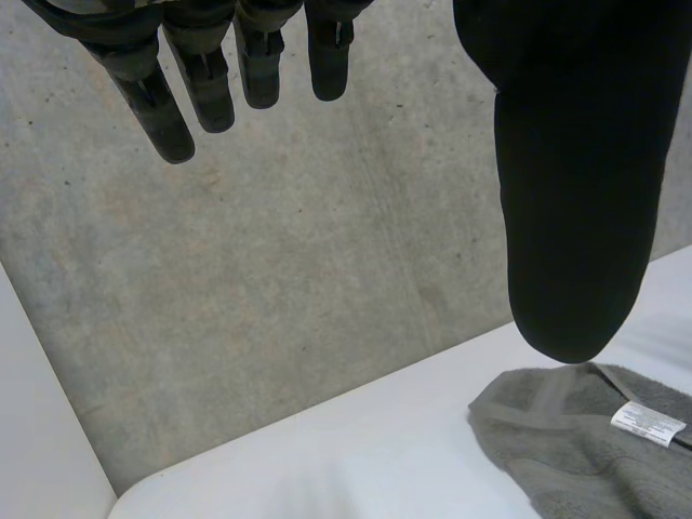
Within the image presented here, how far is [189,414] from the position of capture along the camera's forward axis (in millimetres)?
689

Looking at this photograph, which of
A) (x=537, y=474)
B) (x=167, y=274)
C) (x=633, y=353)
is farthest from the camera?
(x=167, y=274)

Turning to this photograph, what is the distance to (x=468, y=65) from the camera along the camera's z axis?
714mm

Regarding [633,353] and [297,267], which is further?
[297,267]

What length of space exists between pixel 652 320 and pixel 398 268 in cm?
38.4

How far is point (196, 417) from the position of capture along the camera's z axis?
69.1 centimetres

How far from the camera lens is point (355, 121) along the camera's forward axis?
2.260ft

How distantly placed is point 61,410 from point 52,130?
15.94 inches

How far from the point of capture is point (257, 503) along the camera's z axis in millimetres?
521

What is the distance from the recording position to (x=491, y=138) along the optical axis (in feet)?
2.432

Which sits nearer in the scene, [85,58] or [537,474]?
[537,474]

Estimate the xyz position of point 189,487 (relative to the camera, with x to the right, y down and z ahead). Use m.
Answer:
(-0.227, 0.324, 0.608)

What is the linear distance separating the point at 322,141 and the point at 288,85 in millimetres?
99

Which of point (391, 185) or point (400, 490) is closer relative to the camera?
point (400, 490)

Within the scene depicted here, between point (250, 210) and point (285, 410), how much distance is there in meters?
0.340

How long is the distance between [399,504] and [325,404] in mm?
291

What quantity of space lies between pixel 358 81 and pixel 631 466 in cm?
61.0

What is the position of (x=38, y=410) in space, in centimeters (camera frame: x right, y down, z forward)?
(-41.3, 19.7, 56.2)

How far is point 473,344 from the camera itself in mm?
745

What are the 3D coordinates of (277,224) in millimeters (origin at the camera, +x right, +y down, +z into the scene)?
(-112, -62, 683)

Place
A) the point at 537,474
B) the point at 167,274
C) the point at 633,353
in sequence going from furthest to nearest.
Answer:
the point at 167,274 → the point at 633,353 → the point at 537,474

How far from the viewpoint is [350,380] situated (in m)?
0.735

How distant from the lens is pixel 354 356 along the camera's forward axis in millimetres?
732
